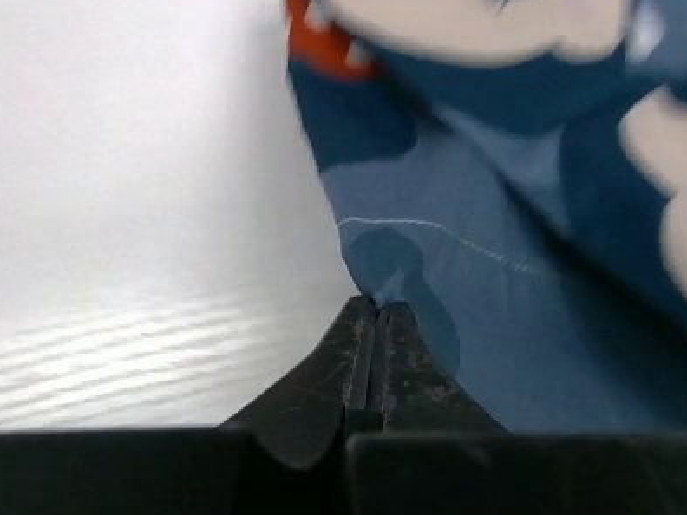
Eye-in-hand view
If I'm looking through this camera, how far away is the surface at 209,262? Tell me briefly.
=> Estimated at 25.2 cm.
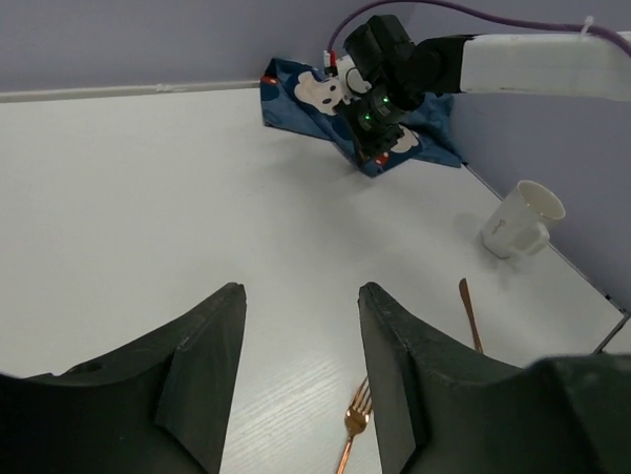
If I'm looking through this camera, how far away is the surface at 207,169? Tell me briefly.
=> Estimated at 58.6 cm.
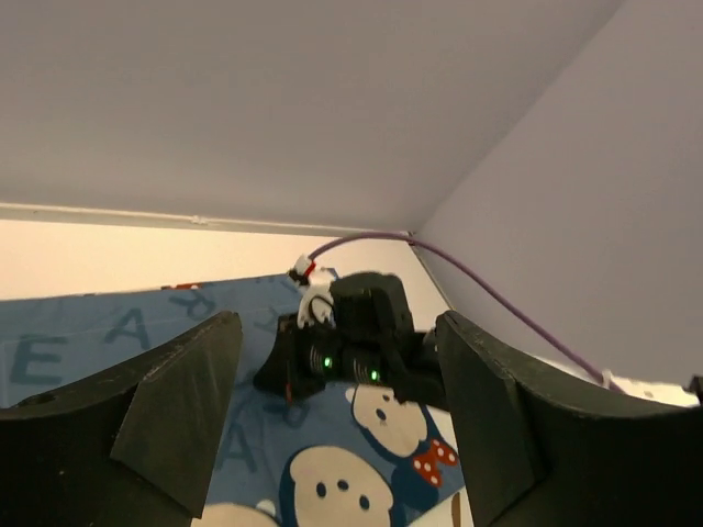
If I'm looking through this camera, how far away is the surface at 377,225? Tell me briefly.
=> Estimated at 96.5 cm.
